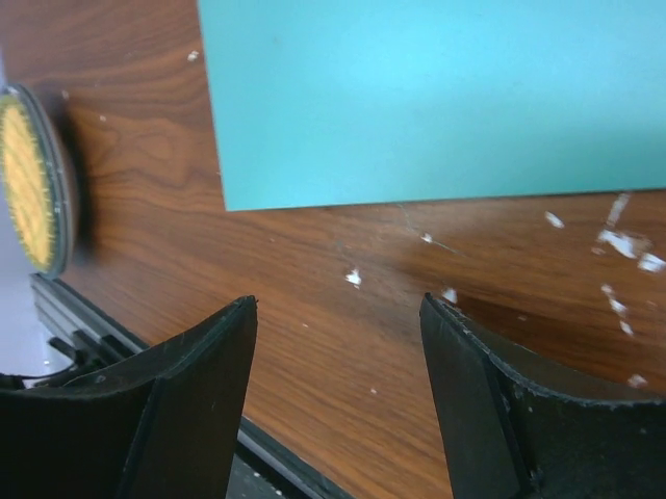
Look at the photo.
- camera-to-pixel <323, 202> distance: 0.188 m
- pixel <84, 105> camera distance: 0.357 m
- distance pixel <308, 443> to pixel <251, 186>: 0.149 m
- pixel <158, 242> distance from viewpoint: 0.311 m
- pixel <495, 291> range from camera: 0.143 m
